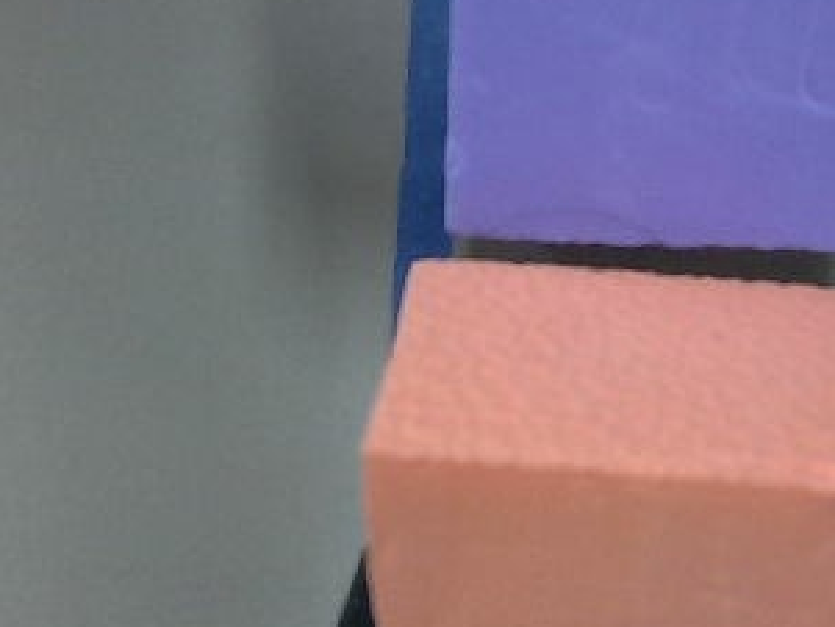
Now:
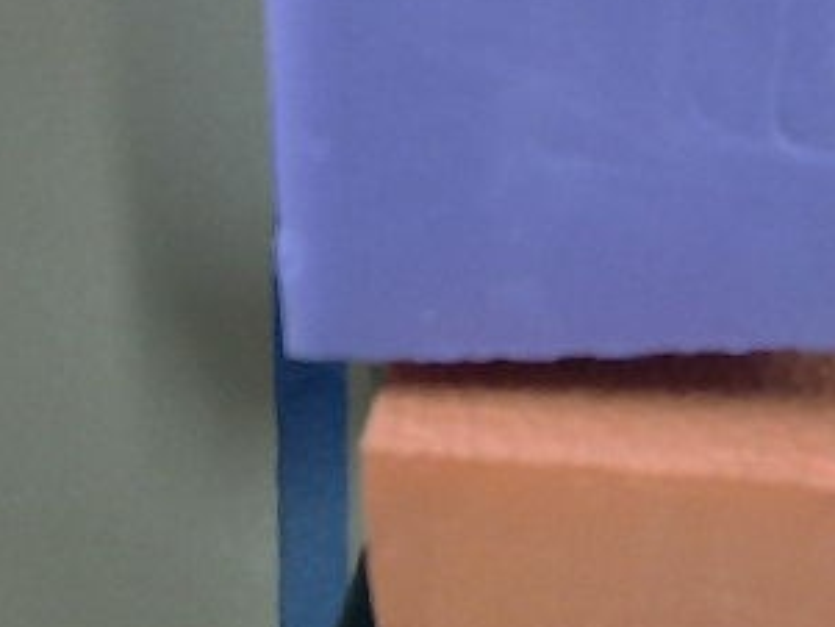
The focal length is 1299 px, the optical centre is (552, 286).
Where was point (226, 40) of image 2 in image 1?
[377, 2]
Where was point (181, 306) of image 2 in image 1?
[326, 209]
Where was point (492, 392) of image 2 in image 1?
[589, 267]
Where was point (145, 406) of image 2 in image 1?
[291, 287]
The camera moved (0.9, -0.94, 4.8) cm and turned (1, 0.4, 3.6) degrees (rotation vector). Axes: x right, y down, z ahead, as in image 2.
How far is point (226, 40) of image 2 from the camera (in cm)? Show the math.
In image 1: (377, 2)
Lens distortion: small
Corrected for the turn = (377, 2) rotated by (-1, -0.4, -3.6) degrees = (352, 37)
Disparity in x = 352 − 226 = 126 px
Pixels from centre = 352 − 552 = -200 px
Depth = (focal length × move right − pixels from centre × move ahead) / disparity = (1299 × 0.9 − (-200) × 4.8) / 126 = (1169.1 − (-960)) / 126 = 2129.1 / 126 = 16.9 cm
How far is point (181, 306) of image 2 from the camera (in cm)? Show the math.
In image 1: (326, 209)
Lens distortion: small
Corrected for the turn = (326, 209) rotated by (-1, -0.4, -3.6) degrees = (313, 246)
Disparity in x = 313 − 181 = 132 px
Pixels from centre = 313 − 552 = -239 px
Depth = (focal length × move right − pixels from centre × move ahead) / disparity = (1299 × 0.9 − (-239) × 4.8) / 132 = (1169.1 − (-1147.2)) / 132 = 2316.3 / 132 = 17.5 cm
